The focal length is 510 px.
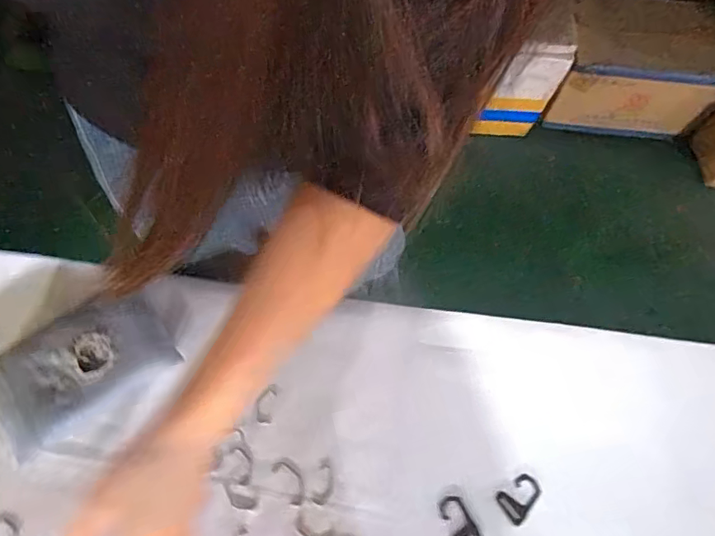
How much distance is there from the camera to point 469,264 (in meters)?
1.417

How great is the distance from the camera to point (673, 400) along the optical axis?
0.589 metres

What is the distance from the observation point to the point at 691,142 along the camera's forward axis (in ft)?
4.606

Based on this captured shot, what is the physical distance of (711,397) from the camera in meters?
0.585

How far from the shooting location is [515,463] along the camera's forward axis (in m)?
0.508

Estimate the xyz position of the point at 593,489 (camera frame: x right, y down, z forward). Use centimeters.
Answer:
(22.6, 21.3, 52.2)

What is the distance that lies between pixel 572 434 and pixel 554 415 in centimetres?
2.7

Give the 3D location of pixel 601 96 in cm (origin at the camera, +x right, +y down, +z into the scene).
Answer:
(67.6, -47.8, 144.6)

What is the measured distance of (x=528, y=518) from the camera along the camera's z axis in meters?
0.490

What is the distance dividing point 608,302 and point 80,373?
1206 mm

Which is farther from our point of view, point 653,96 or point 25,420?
point 653,96

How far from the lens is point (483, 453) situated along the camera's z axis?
51.0cm

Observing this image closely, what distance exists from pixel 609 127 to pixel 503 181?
34.5 centimetres

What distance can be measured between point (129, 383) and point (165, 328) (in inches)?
2.44

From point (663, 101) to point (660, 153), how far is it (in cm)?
13.9

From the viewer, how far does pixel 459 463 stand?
0.502m

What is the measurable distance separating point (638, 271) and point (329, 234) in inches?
48.41

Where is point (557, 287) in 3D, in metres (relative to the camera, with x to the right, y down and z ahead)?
(0.504, 0.047, 1.334)

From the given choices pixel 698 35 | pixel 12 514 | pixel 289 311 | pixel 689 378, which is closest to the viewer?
pixel 289 311

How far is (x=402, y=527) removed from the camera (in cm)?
47.6

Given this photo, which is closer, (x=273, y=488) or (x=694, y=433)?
(x=273, y=488)

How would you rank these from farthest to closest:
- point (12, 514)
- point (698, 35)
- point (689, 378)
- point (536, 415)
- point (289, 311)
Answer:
point (698, 35) > point (689, 378) > point (536, 415) > point (12, 514) > point (289, 311)
